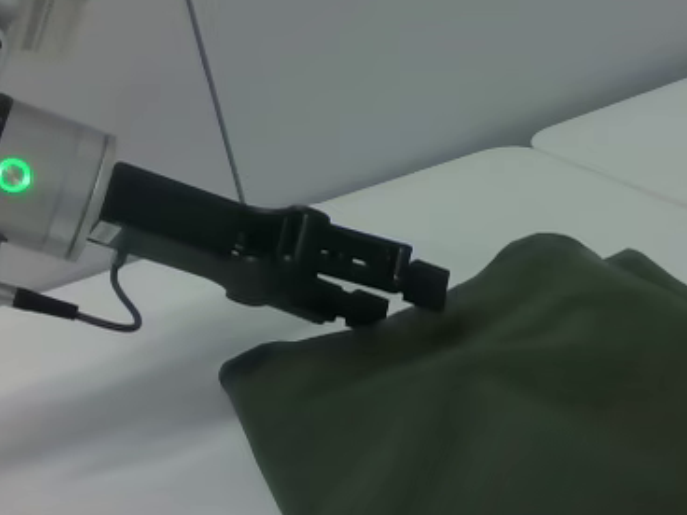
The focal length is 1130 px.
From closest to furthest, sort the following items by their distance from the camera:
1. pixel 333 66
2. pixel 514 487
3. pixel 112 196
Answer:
1. pixel 514 487
2. pixel 112 196
3. pixel 333 66

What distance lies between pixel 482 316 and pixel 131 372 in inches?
7.38

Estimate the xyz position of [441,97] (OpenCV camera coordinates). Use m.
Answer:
(0.070, -0.114, 0.806)

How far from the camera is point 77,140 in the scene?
47.6 centimetres

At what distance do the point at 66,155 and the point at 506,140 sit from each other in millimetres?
437

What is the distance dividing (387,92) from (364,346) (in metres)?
0.279

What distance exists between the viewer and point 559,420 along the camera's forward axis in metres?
0.461

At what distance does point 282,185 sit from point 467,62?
0.528ft

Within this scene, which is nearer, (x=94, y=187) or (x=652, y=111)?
(x=94, y=187)

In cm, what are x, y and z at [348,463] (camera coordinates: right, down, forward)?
(0.2, 8.5, 46.4)

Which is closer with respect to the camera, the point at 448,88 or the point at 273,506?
the point at 273,506

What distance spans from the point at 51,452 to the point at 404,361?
6.71 inches

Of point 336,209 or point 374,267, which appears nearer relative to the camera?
point 374,267

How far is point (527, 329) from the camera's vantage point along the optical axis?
21.15 inches

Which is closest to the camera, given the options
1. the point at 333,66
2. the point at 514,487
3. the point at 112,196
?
the point at 514,487

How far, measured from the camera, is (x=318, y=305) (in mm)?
546

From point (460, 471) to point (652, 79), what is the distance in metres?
0.530

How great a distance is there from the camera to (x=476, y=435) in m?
0.460

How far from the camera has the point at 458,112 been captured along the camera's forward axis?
2.674 feet

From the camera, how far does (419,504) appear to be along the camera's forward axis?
0.426 m

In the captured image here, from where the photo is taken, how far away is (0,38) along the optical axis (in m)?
0.480

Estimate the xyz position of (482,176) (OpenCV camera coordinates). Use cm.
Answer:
(9.5, -5.6, 76.8)

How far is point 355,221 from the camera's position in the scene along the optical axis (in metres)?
0.738
